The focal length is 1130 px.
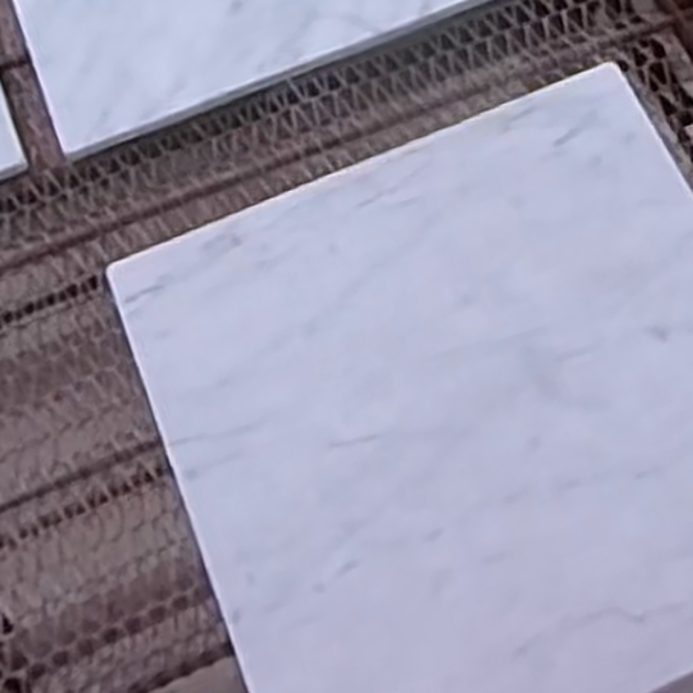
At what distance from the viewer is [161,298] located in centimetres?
60.4

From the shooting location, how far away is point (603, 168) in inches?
23.39

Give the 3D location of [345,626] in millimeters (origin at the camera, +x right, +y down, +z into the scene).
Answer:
(1, 128, 538)

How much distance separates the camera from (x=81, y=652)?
1.904ft

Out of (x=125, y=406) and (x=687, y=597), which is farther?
(x=125, y=406)

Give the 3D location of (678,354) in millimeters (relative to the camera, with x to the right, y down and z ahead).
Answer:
(168, 4, 563)

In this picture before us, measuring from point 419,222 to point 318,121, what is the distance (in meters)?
0.094

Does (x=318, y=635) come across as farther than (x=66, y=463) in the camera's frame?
No

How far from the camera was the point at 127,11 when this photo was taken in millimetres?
657

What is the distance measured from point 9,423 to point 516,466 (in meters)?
0.262

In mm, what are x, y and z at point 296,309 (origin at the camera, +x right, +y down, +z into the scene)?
(-25, -20, 590)

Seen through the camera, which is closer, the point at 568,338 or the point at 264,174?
the point at 568,338

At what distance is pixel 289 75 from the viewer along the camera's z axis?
63.2cm

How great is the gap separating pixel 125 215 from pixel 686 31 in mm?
337

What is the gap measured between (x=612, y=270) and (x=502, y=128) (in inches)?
3.96

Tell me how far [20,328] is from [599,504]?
318 millimetres

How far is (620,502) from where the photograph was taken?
54.6 centimetres

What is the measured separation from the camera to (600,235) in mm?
584

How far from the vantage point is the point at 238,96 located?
63.5cm

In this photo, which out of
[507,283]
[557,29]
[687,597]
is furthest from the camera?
[557,29]

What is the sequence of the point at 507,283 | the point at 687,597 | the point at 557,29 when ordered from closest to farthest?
1. the point at 687,597
2. the point at 507,283
3. the point at 557,29

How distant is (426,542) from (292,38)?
29.1 cm

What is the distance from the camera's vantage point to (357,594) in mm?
542
